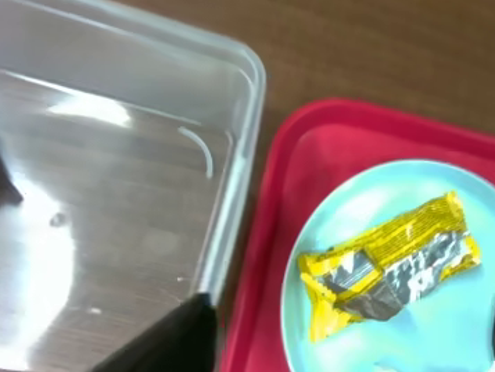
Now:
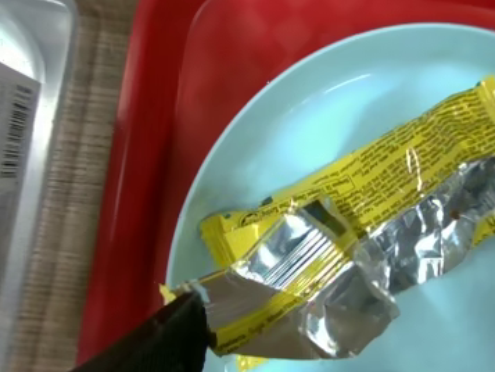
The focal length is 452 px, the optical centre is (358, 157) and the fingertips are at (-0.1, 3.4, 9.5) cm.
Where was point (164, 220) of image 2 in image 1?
[274, 252]
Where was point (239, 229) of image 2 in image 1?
[316, 263]
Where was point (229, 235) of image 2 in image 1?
[310, 265]
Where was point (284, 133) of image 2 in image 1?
[340, 213]
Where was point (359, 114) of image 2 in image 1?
[380, 205]
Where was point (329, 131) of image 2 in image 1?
[363, 213]
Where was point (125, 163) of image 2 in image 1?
[262, 221]
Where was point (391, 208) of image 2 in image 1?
[398, 256]
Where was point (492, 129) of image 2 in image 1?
[452, 218]
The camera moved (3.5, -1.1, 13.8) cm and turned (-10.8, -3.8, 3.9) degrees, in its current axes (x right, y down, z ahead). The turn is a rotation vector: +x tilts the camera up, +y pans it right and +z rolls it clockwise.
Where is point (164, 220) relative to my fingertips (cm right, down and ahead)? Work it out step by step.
In image 1: (274, 252)
Lens distortion: small
Without the rotation = (274, 252) rotated by (10.8, 3.8, -3.9) degrees = (310, 169)
Shift in x = 310 − 164 = 146 px
Pixels from centre = 310 − 358 = -48 px
Depth = (focal length × move right − pixels from centre × move ahead) ÷ shift = (452 × 3.5 − (-48) × 13.8) ÷ 146 = (1582 − (-662.4)) ÷ 146 = 2244.4 ÷ 146 = 15.4 cm
Right of the camera = (x − centre x) × depth ÷ focal length = (164 − 358) × 15.4 ÷ 452 = -6.6 cm
Down from the camera = (y − centre y) × depth ÷ focal length = (220 − 157) × 15.4 ÷ 452 = 2.1 cm
Offset = (right, down, depth) − fingertips = (-6.6, 2.1, 15.4) − (-0.1, 3.4, 9.5) = (-6.5, -1.3, 5.9) cm
Between the fingers? no
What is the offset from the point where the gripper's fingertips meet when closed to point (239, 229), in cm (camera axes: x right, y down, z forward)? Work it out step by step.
In image 1: (316, 263)
Lens distortion: small
Without the rotation = (316, 263) rotated by (10.8, 3.8, -3.9) degrees = (351, 177)
Shift in x = 351 − 239 = 112 px
Pixels from centre = 351 − 358 = -7 px
Depth = (focal length × move right − pixels from centre × move ahead) ÷ shift = (452 × 3.5 − (-7) × 13.8) ÷ 112 = (1582 − (-96.6)) ÷ 112 = 1678.6 ÷ 112 = 15.0 cm
Right of the camera = (x − centre x) × depth ÷ focal length = (239 − 358) × 15.0 ÷ 452 = -3.9 cm
Down from the camera = (y − centre y) × depth ÷ focal length = (229 − 157) × 15.0 ÷ 452 = 2.4 cm
Offset = (right, down, depth) − fingertips = (-3.9, 2.4, 15.0) − (-0.1, 3.4, 9.5) = (-3.8, -1.0, 5.5) cm
Between the fingers? no
